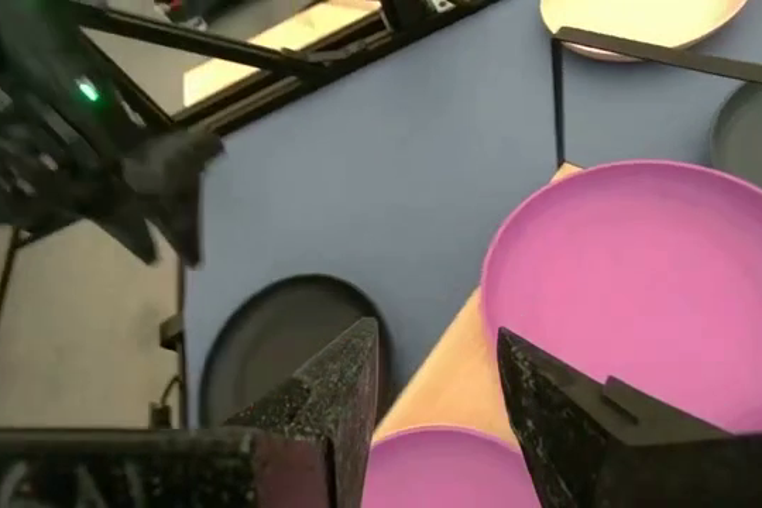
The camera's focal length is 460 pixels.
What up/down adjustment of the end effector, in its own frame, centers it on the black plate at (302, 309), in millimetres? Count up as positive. -150
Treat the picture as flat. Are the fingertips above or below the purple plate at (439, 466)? above
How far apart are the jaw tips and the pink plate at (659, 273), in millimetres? 249
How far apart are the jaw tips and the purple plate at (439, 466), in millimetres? 213
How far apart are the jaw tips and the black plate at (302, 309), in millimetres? 350
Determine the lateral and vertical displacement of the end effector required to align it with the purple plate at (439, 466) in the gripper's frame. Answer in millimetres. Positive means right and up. (23, -170)
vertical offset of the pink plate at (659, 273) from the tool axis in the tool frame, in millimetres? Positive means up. -58
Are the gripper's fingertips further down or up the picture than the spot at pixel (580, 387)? up
